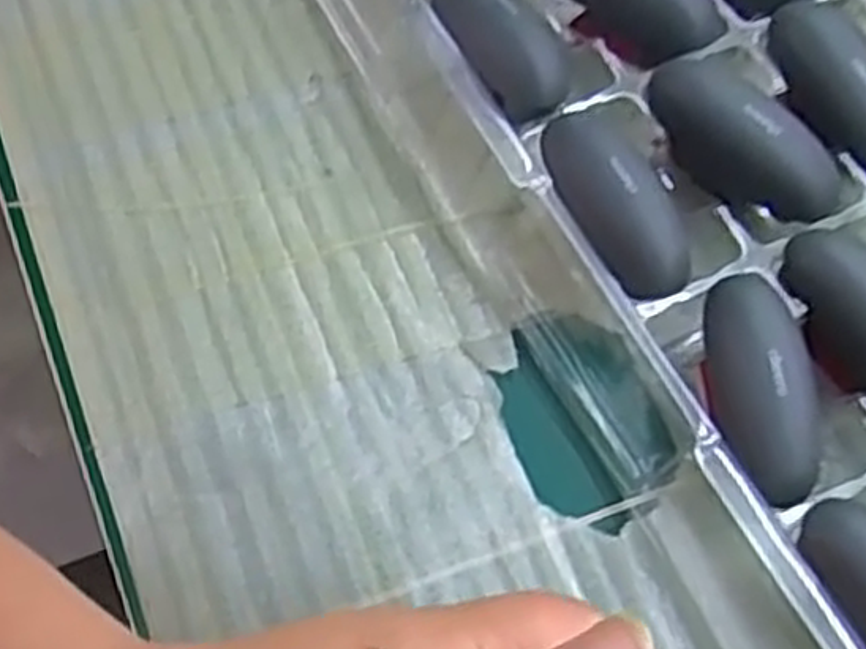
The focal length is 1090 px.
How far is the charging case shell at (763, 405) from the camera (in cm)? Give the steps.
Edges: (739, 273), (786, 509)
True span ≈ 6.7 cm
Apparent span = √((786 - 739)² + (509 - 273)²) = 241 px
Distance = focal length × true span / apparent span = 1090 × 6.7 / 241 = 30.3 cm
